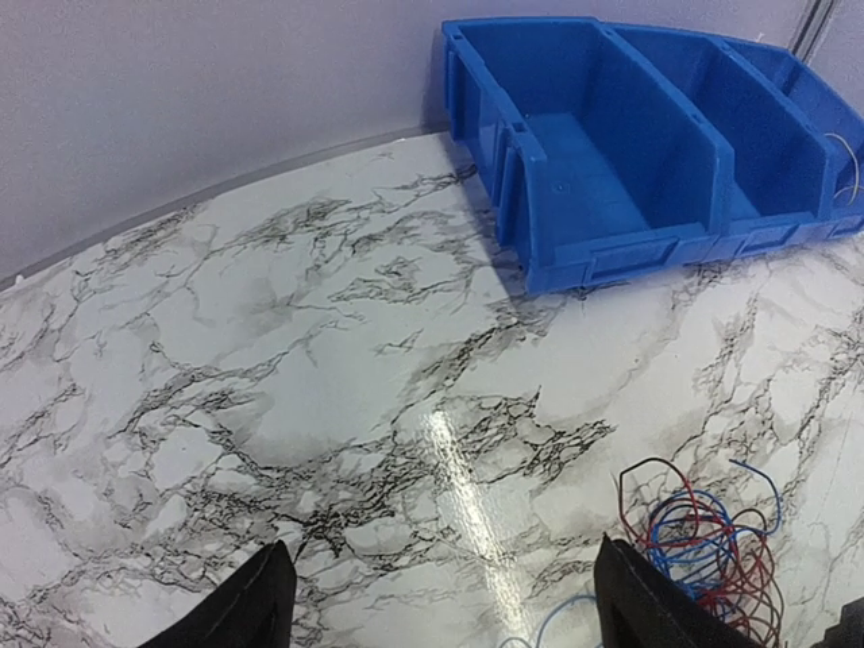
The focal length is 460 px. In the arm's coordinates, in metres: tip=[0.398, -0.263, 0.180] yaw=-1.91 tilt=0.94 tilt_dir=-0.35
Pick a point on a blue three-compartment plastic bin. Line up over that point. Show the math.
Blue three-compartment plastic bin: at (635, 149)
Going straight down, the gripper lands at: (440, 566)
Offset right in the picture ≈ 0.169 m
Offset up in the picture ≈ 0.307 m
Picture right, in the arm's axes = (cos(yaw), sin(yaw)) = (cos(-1.91), sin(-1.91)) = (-0.333, -0.943)
Picture up, in the arm's axes = (-sin(yaw), cos(yaw)) = (0.943, -0.333)
Move = offset right × picture right + offset up × picture up = 0.169 × (-0.333, -0.943) + 0.307 × (0.943, -0.333) = (0.233, -0.262) m
Goal = tip + move = (0.398, -0.263) + (0.233, -0.262) = (0.631, -0.525) m
Length of the move = √(0.233² + (-0.262)²) = 0.351 m
Lined up to begin with (within 0.02 m)? 0.351 ≥ 0.02, so no
